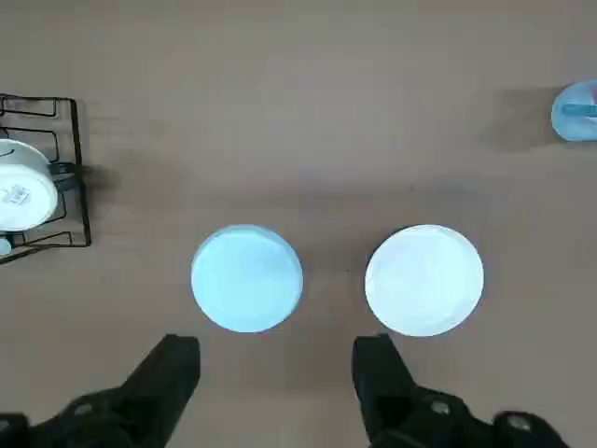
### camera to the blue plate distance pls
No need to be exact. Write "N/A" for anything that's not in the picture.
About 54 cm.

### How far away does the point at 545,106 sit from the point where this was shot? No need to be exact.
It's 53 cm away.

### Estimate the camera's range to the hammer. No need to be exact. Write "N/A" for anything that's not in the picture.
N/A

